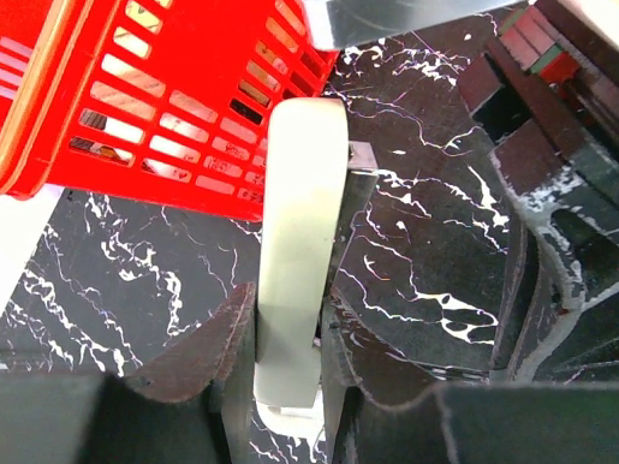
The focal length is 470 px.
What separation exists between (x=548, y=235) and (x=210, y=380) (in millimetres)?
66

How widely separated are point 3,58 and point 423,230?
1.405 ft

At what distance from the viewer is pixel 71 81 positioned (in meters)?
0.220

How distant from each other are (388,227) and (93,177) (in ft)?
0.703

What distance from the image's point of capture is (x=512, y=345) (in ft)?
0.541

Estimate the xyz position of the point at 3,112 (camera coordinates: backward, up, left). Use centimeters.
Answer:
(-42.7, 11.2, 28.7)

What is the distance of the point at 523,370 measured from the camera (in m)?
0.147

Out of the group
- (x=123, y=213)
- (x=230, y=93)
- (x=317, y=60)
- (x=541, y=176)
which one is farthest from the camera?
(x=123, y=213)

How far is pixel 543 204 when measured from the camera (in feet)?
0.276

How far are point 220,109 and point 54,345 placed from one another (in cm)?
40.6

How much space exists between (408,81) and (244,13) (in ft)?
0.484

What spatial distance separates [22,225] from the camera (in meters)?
0.603

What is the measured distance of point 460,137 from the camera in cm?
35.3

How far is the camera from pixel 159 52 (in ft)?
0.866

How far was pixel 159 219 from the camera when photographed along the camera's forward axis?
1.656 ft

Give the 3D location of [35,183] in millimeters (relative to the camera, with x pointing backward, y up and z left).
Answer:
(-225, 24, 135)

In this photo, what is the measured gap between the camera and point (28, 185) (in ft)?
0.730

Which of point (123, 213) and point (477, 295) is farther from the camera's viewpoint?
point (123, 213)

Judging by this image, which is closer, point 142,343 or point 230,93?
point 230,93

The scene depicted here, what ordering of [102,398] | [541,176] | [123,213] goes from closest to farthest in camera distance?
1. [102,398]
2. [541,176]
3. [123,213]

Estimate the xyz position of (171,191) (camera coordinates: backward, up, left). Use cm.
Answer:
(-31.3, 2.7, 9.3)

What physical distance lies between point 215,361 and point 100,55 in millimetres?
200

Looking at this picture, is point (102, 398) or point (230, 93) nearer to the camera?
point (102, 398)
